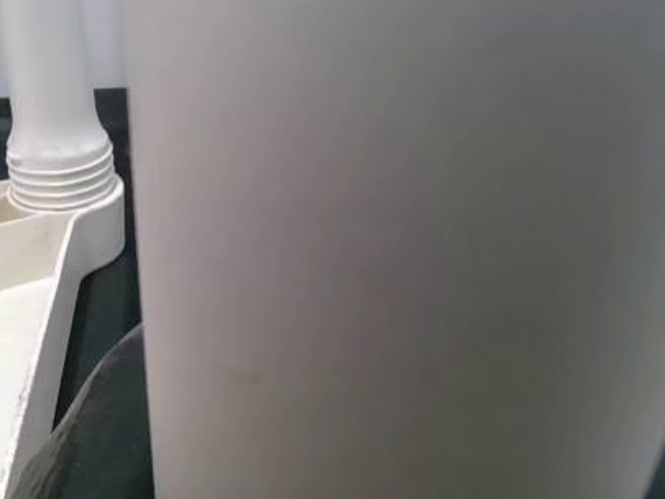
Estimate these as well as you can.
depth of pixel <10, 206>
(in inches)
Answer: 13.3 inches
depth of pixel <314, 99>
(in inches)
Answer: 1.7 inches
depth of pixel <626, 227>
(in inches)
Answer: 1.9 inches
depth of pixel <389, 283>
(in inches)
Answer: 1.9 inches
